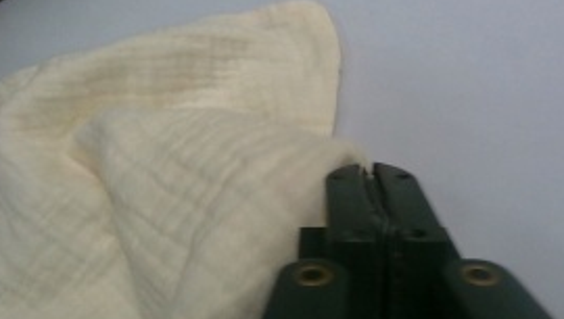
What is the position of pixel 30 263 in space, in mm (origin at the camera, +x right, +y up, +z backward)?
(-97, -41, -185)

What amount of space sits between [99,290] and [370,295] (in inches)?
5.34

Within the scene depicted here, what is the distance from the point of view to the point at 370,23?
241mm

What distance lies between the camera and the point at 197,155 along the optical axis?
16.1 centimetres

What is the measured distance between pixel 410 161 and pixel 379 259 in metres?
0.119

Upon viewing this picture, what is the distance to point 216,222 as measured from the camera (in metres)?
0.130

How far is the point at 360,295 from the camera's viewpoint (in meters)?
0.077

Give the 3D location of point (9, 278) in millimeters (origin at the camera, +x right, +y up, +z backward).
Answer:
(-107, -48, -189)

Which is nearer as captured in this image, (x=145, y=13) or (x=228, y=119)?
(x=228, y=119)

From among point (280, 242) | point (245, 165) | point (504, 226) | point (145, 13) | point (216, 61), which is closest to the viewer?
point (280, 242)

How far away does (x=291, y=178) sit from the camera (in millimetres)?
127

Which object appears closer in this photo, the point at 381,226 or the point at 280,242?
the point at 381,226

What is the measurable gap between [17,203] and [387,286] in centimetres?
16.8

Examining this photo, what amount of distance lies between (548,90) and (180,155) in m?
0.165

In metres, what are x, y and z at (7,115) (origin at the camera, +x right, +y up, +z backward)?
(-0.113, 0.018, -0.201)

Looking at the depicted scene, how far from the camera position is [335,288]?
0.222 feet

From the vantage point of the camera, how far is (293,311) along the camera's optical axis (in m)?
0.063

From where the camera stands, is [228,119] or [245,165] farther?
[228,119]

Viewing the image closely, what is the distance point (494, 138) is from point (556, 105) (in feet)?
0.117

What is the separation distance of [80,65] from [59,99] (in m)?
0.017

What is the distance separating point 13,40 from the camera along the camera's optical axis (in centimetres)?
27.5

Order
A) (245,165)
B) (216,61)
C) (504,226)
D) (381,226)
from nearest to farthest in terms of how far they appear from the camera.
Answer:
1. (381,226)
2. (245,165)
3. (504,226)
4. (216,61)

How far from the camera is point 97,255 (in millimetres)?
181
